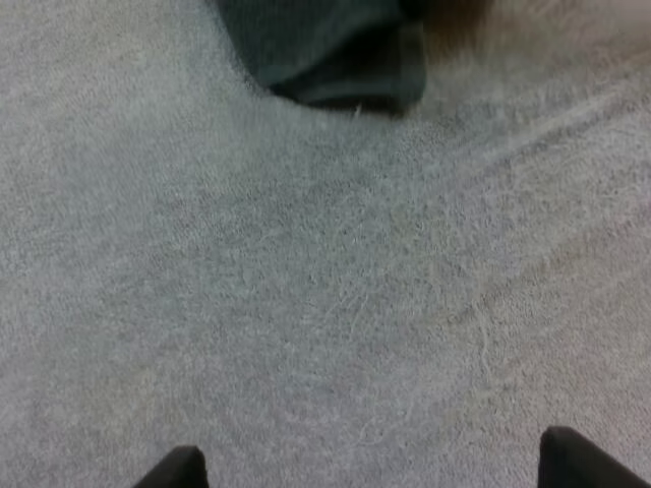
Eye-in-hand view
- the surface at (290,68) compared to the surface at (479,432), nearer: The surface at (479,432).
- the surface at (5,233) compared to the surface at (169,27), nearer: The surface at (5,233).
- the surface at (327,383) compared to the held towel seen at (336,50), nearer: The surface at (327,383).
